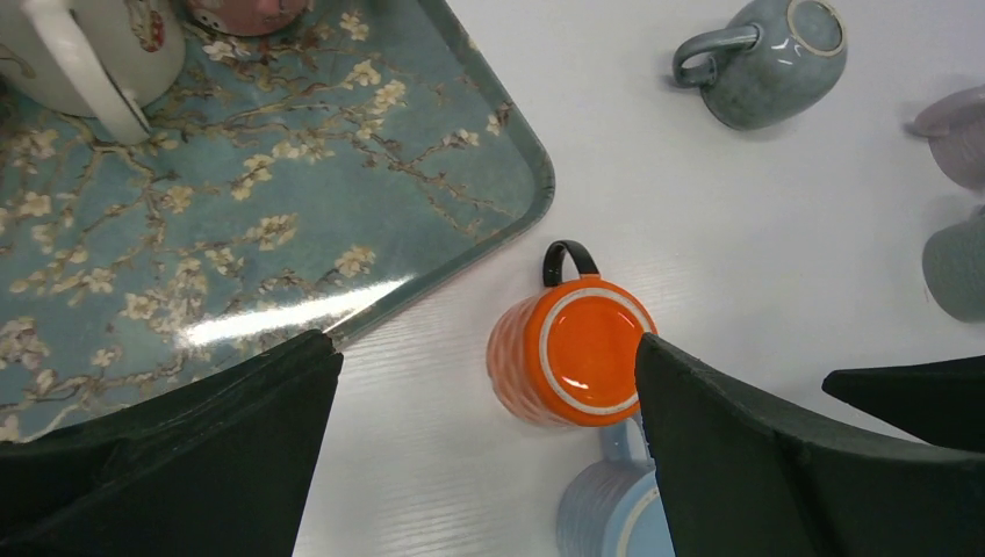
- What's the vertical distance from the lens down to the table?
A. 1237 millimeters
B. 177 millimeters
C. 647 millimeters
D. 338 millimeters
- D. 338 millimeters
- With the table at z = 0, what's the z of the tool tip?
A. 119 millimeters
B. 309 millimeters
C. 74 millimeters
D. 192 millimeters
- D. 192 millimeters
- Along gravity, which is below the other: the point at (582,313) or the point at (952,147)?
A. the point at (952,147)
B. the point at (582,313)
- A. the point at (952,147)
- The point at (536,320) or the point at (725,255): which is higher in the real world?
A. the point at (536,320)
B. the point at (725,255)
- A. the point at (536,320)
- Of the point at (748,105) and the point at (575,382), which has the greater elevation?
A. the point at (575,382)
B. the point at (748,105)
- A. the point at (575,382)
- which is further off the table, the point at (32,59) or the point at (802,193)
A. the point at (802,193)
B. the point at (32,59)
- B. the point at (32,59)
